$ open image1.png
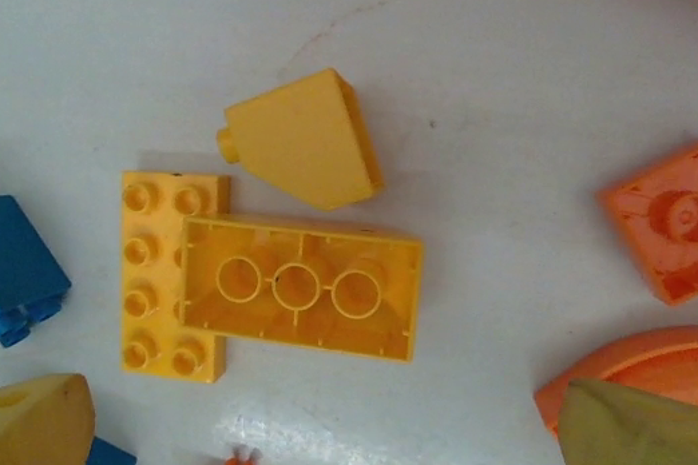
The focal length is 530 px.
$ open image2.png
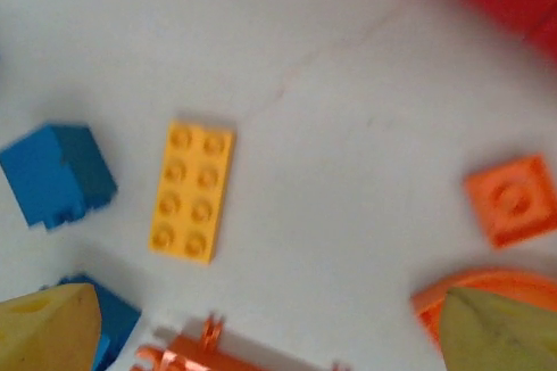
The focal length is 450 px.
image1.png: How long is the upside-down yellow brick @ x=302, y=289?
Roughly 6.4 centimeters at its longest.

